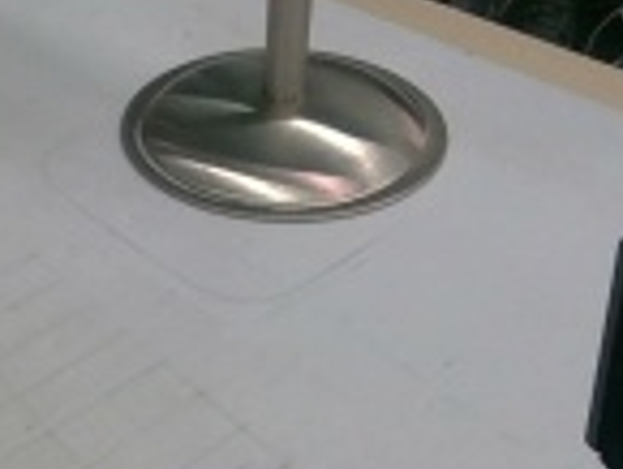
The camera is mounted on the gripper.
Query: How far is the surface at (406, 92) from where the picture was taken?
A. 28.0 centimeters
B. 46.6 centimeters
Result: B
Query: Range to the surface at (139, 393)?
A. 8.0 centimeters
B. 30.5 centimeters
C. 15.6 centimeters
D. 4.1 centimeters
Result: B
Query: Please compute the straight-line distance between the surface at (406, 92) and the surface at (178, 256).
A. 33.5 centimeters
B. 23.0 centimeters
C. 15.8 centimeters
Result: C
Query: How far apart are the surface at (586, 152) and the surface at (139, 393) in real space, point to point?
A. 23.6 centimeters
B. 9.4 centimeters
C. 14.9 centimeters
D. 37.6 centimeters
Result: A
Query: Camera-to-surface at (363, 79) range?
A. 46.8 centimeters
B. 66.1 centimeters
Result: A
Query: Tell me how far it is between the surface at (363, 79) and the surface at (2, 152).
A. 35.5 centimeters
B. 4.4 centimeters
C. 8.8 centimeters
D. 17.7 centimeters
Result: D
